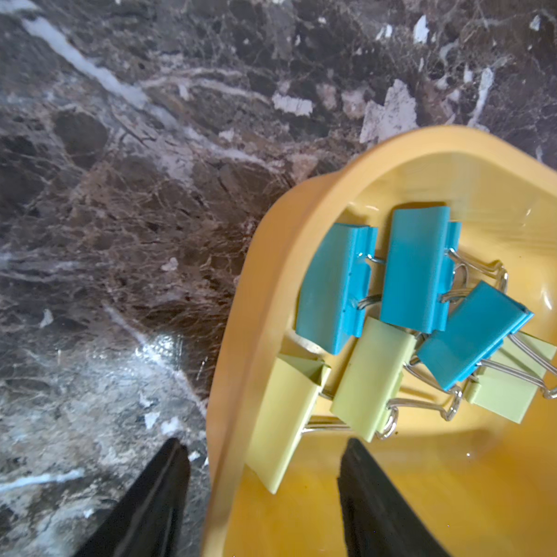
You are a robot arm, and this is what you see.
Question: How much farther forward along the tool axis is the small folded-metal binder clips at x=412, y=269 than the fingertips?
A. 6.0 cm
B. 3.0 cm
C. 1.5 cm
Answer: A.

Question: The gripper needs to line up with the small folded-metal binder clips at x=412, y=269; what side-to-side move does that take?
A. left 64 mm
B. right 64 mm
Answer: B.

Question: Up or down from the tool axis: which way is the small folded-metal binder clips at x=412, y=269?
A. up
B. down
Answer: A.

